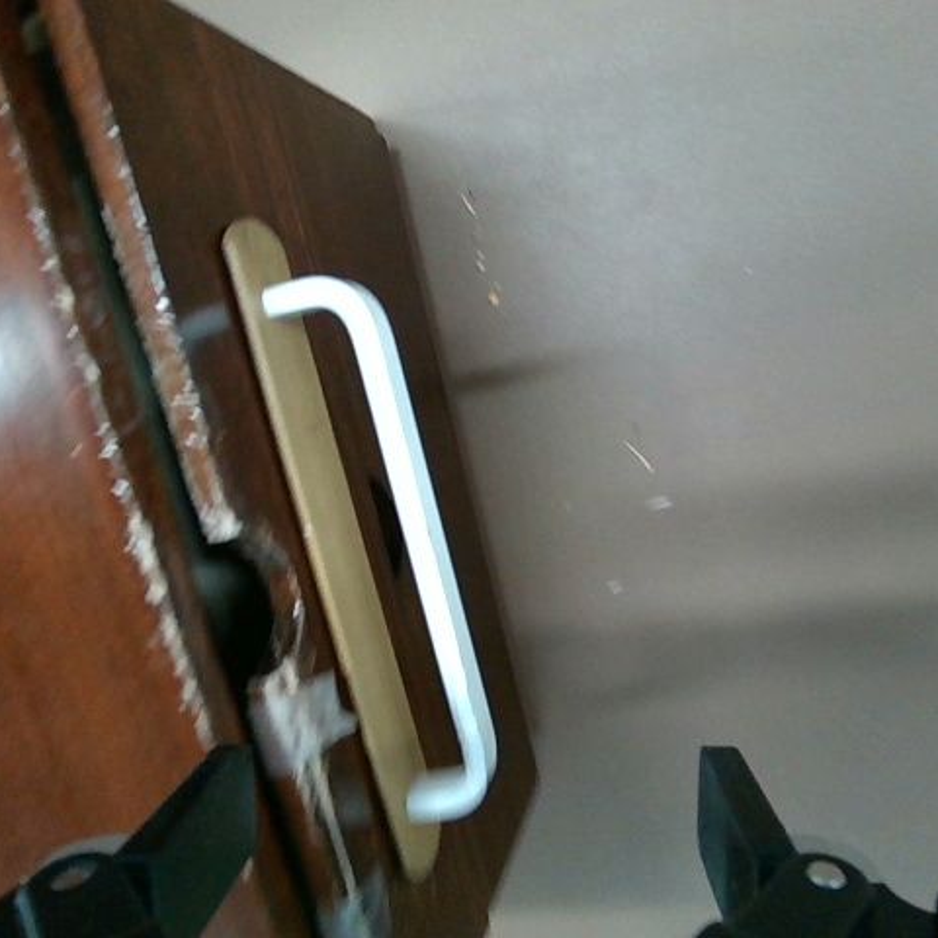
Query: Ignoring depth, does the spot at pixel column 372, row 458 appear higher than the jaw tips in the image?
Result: yes
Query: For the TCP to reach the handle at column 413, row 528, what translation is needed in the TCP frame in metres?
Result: left: 0.02 m, then up: 0.04 m, then forward: 0.06 m
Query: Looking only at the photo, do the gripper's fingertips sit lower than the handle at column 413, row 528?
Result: yes
